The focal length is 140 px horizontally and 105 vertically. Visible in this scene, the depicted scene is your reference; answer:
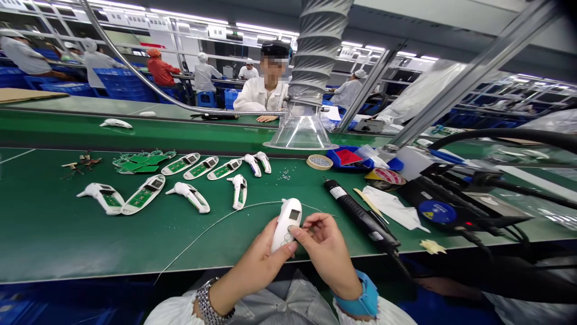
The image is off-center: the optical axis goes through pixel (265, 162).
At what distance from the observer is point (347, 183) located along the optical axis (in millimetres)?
419

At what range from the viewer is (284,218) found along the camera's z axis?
22.9 cm

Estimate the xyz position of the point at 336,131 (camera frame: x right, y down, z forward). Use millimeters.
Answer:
(413, -243, 826)

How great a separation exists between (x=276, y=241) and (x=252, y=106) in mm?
987

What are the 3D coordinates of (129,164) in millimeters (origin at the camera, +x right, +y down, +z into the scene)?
(-361, 6, 370)

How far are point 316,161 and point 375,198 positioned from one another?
0.214 m

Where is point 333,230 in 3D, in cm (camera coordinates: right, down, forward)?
(10.2, 13.6, 21.4)

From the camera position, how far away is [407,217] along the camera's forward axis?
0.331 metres

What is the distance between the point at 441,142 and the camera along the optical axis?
0.455 metres

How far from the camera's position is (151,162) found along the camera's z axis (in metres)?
0.384

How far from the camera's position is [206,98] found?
10.357 ft

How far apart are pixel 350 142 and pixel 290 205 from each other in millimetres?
964

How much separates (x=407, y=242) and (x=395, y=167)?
0.296m

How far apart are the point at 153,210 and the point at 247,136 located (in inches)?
31.50

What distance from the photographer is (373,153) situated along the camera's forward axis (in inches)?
18.76

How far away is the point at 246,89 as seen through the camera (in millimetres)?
971

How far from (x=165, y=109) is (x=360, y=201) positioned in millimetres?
1015

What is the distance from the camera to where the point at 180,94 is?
336.2 cm
